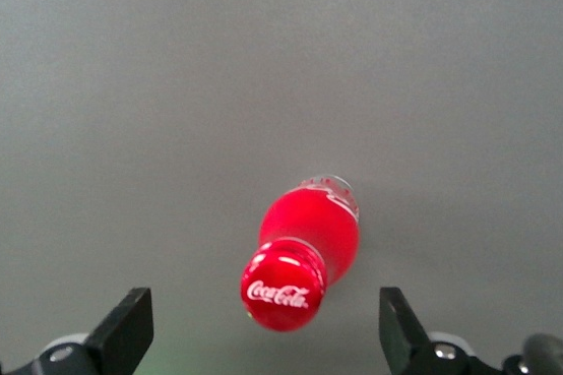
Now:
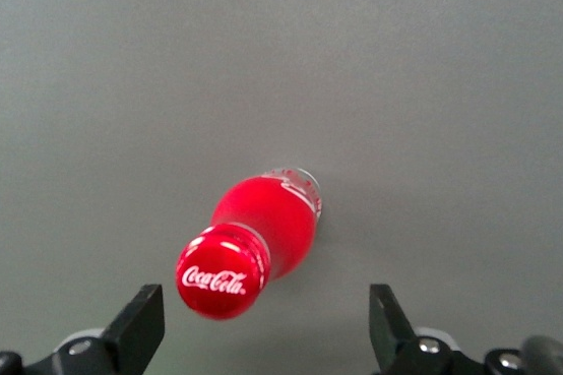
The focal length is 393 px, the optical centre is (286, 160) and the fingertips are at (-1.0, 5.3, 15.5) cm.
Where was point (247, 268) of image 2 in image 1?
[309, 283]
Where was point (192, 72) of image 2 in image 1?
[229, 82]
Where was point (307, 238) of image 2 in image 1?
[353, 248]
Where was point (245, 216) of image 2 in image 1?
[299, 230]
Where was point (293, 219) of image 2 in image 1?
[341, 231]
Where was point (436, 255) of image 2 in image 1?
[472, 262]
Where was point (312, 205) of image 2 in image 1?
[355, 216]
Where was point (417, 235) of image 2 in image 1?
[453, 242]
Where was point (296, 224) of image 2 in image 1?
[344, 236]
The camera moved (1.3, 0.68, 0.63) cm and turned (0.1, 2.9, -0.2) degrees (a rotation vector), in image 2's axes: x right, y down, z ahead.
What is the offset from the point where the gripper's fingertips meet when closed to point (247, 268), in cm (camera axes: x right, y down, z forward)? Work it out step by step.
In image 1: (309, 283)
Lens distortion: small
With the camera's turn undone = (309, 283) rotated by (-0.1, -2.9, 0.2) degrees = (289, 284)
Shift in x = 289 − 247 = 42 px
Pixels from centre = 289 − 286 = 3 px
Depth = (focal length × move right − pixels from centre × move ahead) ÷ shift = (393 × 1.3 − 3 × 0.63) ÷ 42 = (510.9 − 1.89) ÷ 42 = 509.01 ÷ 42 = 12.1 cm
Right of the camera = (x − centre x) × depth ÷ focal length = (247 − 286) × 12.1 ÷ 393 = -1.2 cm
Down from the camera = (y − centre y) × depth ÷ focal length = (268 − 160) × 12.1 ÷ 393 = 3.3 cm
From the fingertips = (right, down, depth) − fingertips = (-1.2, 3.3, 12.1) − (-1.0, 5.3, 15.5) = (-0.2, -2.0, -3.4) cm
Would the fingertips close on that exact spot? no
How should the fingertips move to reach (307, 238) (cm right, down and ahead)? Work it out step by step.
In image 1: (353, 248)
Lens distortion: small
With the camera's turn undone = (353, 248) rotated by (-0.1, -2.9, 0.2) degrees = (332, 248)
Shift in x = 332 − 307 = 25 px
Pixels from centre = 332 − 286 = 46 px
Depth = (focal length × move right − pixels from centre × move ahead) ÷ shift = (393 × 1.3 − 46 × 0.63) ÷ 25 = (510.9 − 28.98) ÷ 25 = 481.92 ÷ 25 = 19.3 cm
Right of the camera = (x − centre x) × depth ÷ focal length = (307 − 286) × 19.3 ÷ 393 = 1.0 cm
Down from the camera = (y − centre y) × depth ÷ focal length = (238 − 160) × 19.3 ÷ 393 = 3.8 cm
From the fingertips = (right, down, depth) − fingertips = (1.0, 3.8, 19.3) − (-1.0, 5.3, 15.5) = (2.0, -1.5, 3.8) cm
Would the fingertips close on that exact spot? no
